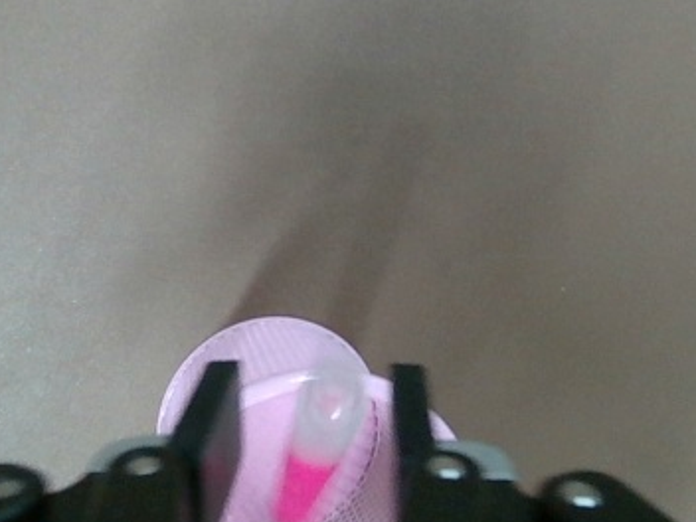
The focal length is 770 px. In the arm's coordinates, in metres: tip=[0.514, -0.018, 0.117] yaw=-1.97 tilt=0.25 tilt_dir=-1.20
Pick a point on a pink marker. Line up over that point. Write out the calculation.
Pink marker: at (331, 408)
Where the gripper would land: (300, 407)
Offset right in the picture ≈ 0.007 m
Offset up in the picture ≈ -0.001 m
Picture right, in the arm's axes = (cos(yaw), sin(yaw)) = (cos(-1.97), sin(-1.97)) = (-0.389, -0.921)
Picture up, in the arm's axes = (-sin(yaw), cos(yaw)) = (0.921, -0.389)
Move = offset right * picture right + offset up * picture up = 0.007 * (-0.389, -0.921) + (-0.001) * (0.921, -0.389) = (-0.004, -0.006) m
New position = tip + move = (0.514, -0.018) + (-0.004, -0.006) = (0.510, -0.024) m
Length of the move = sqrt((-0.004)^2 + (-0.006)^2) = 0.007 m
Lined up already (within 0.02 m)? 0.007 < 0.02, so yes
